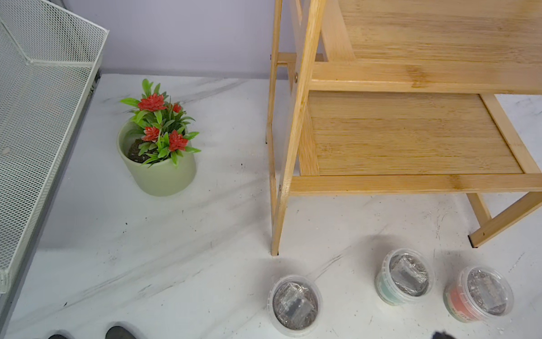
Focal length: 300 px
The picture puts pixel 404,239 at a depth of 0.50 m.
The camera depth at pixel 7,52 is 0.44 m.
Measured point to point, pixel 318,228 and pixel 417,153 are 0.20 m apart.
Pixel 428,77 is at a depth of 0.22 m.
